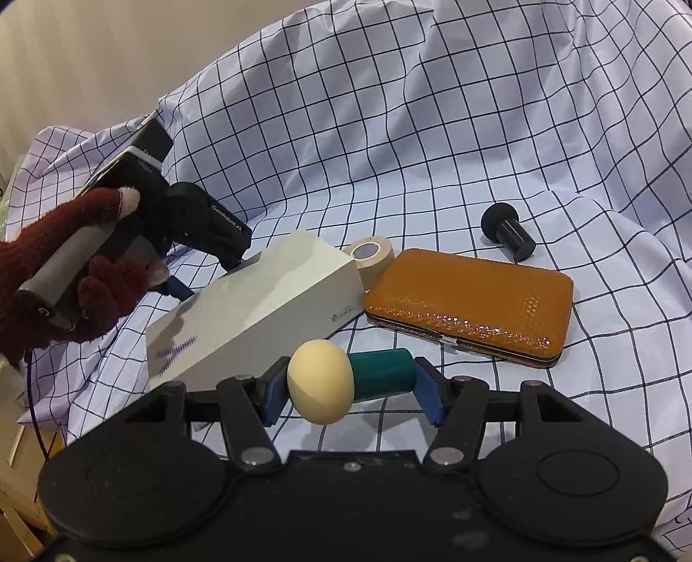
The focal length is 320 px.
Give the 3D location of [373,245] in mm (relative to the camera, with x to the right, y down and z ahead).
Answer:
(18, -35, 294)

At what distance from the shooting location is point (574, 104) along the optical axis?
0.258 meters

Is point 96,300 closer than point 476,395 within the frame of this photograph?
No

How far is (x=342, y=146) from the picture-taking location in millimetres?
398

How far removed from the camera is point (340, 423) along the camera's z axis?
18.6cm

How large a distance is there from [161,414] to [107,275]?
11.4 centimetres

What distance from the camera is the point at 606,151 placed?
0.236m

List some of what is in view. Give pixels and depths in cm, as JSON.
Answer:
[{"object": "white box", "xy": [255, 307], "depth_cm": 22.5}, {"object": "beige tape roll", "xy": [370, 256], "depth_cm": 28.3}, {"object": "dark red glove", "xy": [108, 297], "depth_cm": 13.8}, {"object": "black knob", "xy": [508, 231], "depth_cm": 25.5}, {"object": "orange case", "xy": [472, 305], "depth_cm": 21.1}]

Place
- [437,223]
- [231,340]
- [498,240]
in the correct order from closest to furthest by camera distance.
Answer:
[231,340], [498,240], [437,223]

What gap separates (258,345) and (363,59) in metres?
0.346

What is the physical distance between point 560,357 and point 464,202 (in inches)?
8.59

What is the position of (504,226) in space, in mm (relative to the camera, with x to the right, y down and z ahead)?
(132, -51, 260)

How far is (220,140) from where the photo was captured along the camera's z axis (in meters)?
0.378

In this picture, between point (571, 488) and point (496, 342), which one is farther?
point (496, 342)

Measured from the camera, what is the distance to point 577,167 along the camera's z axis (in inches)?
11.12

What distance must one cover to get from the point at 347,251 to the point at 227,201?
23.8 centimetres

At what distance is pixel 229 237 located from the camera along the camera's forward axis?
8.95 inches

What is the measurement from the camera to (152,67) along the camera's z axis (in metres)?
0.356
